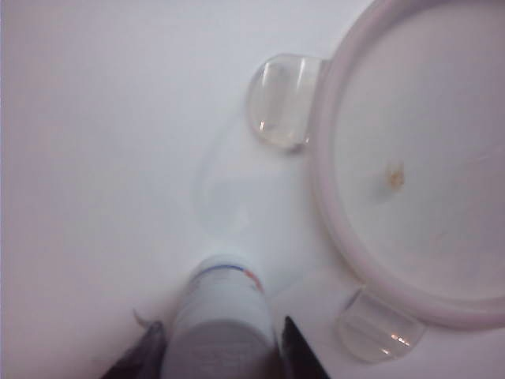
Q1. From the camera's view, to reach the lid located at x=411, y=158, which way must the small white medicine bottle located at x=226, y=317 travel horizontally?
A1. Right

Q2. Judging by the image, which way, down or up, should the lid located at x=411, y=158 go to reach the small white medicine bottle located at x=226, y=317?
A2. Down

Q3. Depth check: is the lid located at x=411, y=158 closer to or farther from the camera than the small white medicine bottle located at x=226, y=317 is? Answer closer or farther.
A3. Farther

